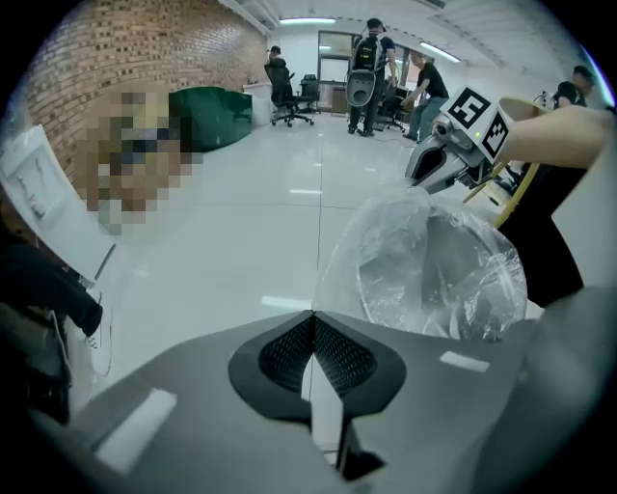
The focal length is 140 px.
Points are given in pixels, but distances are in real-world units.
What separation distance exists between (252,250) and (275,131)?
1913 mm

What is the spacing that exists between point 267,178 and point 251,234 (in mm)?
445

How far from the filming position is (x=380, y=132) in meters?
1.961

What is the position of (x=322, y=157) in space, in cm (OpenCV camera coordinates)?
(9.0, -64.1, 101.6)

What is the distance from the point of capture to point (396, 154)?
1227 millimetres

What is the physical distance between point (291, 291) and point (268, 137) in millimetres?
1762

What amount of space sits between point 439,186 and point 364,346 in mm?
239

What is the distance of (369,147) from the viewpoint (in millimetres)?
1291

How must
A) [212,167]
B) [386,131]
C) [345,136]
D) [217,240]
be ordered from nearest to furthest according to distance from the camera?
1. [217,240]
2. [212,167]
3. [345,136]
4. [386,131]

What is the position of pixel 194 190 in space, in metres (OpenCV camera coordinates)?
(-0.738, -0.326, 0.750)

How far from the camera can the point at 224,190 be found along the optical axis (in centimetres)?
72.8

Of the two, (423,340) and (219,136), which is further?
(219,136)

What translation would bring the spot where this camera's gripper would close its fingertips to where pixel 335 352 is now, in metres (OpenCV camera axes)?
(0.008, 0.019, -0.030)

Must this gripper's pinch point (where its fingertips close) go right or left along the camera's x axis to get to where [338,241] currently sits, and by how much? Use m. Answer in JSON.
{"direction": "right", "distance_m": 0.093}

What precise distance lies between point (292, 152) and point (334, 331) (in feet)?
4.173

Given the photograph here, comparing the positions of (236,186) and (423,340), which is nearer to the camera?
(423,340)

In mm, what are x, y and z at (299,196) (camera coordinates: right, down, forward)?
(-55, -221, 685)

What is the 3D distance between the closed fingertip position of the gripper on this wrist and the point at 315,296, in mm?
295

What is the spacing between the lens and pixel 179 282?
1.295 feet

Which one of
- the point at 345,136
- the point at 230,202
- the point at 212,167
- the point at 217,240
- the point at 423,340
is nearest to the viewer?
the point at 423,340

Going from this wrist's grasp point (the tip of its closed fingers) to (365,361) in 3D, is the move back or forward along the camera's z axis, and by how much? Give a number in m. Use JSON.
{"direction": "back", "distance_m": 0.052}

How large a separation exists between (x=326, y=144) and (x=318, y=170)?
62.9 centimetres

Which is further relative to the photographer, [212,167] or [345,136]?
[345,136]

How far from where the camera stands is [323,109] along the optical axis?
10.740ft

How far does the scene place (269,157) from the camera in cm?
101.5

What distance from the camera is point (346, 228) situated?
1.839 feet

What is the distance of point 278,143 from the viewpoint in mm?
1264
